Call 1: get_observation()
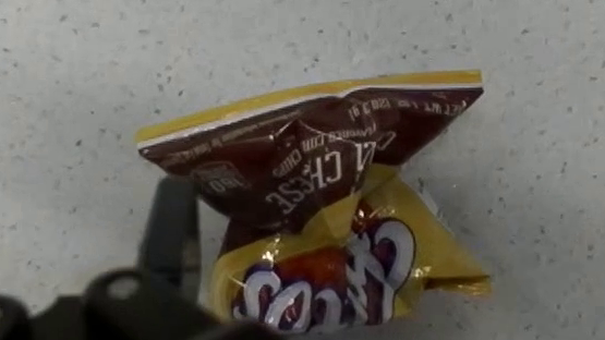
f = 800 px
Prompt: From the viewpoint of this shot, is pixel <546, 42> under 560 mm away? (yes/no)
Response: Yes

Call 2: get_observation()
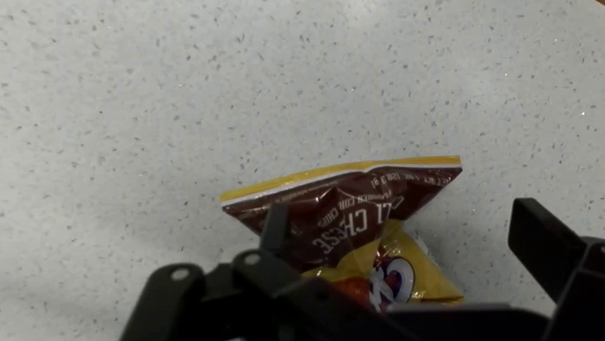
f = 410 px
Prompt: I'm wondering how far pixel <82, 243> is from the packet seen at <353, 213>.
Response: 167 mm

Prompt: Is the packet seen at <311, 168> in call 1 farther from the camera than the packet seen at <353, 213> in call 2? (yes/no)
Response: Yes

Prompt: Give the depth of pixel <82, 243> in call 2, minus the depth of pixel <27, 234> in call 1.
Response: -79 mm

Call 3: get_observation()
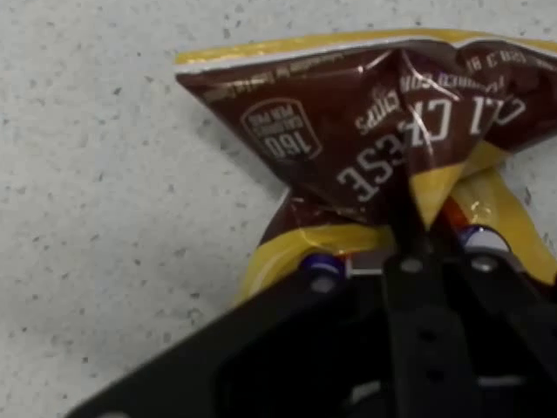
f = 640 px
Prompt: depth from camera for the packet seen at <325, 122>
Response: 147 mm

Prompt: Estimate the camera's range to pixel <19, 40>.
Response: 203 mm

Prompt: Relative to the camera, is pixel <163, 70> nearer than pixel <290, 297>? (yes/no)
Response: No

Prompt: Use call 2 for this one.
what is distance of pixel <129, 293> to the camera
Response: 259 mm

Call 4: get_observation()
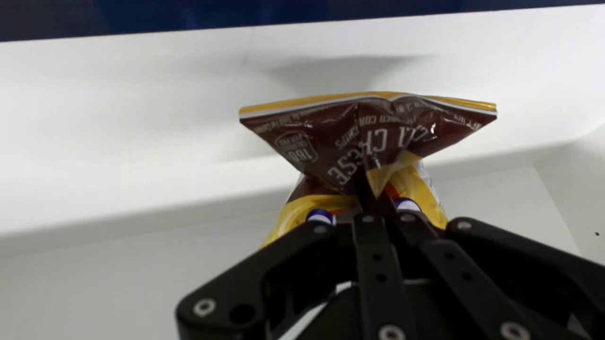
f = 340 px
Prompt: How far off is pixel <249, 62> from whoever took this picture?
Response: 205 mm

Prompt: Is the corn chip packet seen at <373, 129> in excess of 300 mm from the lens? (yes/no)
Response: No

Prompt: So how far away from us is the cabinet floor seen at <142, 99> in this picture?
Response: 214 mm

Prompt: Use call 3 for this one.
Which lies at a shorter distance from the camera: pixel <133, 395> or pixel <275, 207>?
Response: Pixel <133, 395>

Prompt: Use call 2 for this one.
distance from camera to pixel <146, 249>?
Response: 253 mm

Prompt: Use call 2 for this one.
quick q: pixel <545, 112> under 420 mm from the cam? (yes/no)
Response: Yes

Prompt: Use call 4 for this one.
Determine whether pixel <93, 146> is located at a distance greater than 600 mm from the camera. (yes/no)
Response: No

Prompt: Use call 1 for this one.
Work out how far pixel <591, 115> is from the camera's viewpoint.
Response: 343 mm

